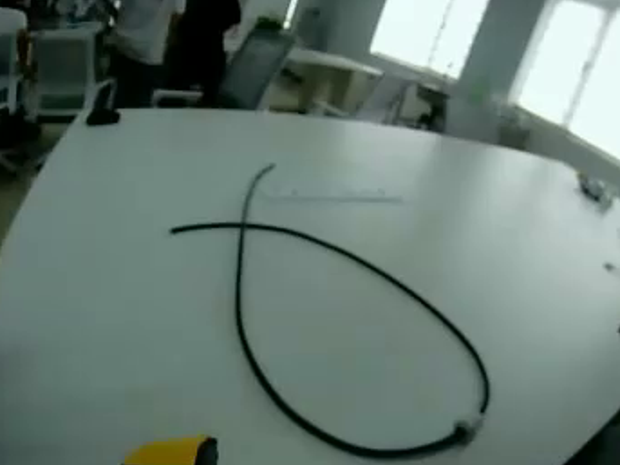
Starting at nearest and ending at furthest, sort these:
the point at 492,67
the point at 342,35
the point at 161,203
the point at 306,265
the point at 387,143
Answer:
the point at 306,265 → the point at 161,203 → the point at 387,143 → the point at 492,67 → the point at 342,35

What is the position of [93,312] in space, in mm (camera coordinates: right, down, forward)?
(-245, 76, 367)

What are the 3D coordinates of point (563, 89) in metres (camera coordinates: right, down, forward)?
(1.730, -1.103, 2.189)

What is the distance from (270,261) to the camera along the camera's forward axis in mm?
507

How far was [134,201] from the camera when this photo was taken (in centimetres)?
57.5

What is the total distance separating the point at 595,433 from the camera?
30.2 centimetres

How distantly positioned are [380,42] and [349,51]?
0.649 meters

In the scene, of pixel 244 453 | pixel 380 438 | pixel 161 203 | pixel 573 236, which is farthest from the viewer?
pixel 573 236

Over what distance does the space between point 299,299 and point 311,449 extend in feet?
0.642

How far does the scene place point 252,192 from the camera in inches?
26.48

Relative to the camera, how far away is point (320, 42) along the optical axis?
5266mm

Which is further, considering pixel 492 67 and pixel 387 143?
pixel 492 67

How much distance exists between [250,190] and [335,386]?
0.415m

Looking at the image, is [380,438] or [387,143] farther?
[387,143]

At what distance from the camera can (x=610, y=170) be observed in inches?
75.02

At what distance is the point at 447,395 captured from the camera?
350 mm

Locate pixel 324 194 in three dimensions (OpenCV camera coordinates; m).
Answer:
(0.026, -0.071, 0.721)

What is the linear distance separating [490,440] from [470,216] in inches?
22.69

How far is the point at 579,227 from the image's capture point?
924mm

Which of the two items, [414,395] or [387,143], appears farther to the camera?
[387,143]

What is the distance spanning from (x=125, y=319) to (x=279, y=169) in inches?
19.34

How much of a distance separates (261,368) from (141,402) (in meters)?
0.122

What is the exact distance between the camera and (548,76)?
7.505 ft
